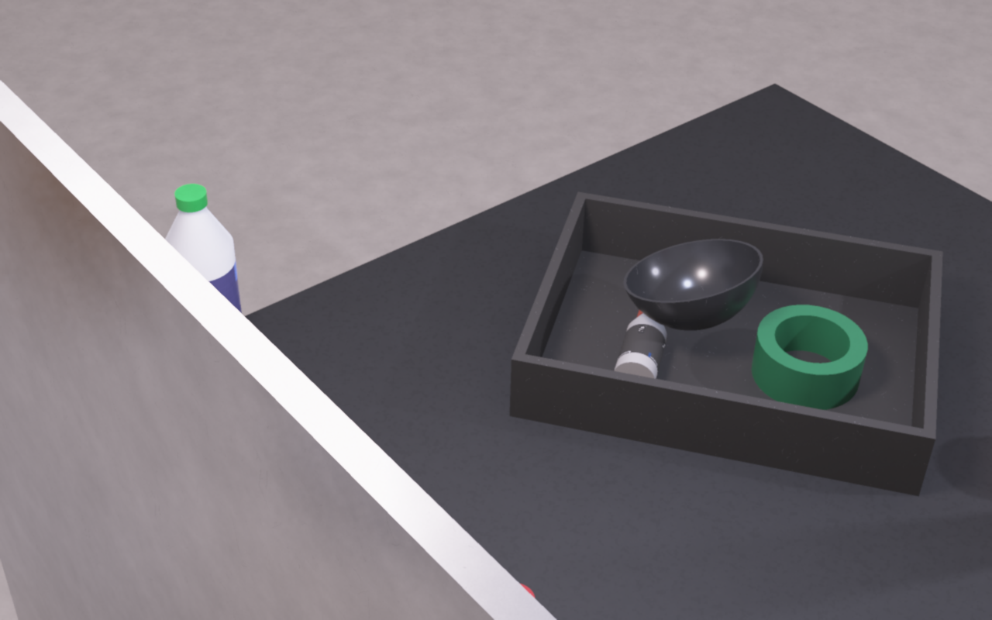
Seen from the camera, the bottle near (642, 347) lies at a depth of 145cm.
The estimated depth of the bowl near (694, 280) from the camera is 153cm.
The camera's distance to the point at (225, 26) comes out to 389cm.
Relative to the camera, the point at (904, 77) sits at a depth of 374cm.
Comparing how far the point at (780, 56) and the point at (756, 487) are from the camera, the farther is the point at (780, 56).
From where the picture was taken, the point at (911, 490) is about 135cm away.
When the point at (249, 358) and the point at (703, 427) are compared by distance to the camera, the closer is the point at (249, 358).
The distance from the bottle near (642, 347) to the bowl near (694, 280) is 13cm.
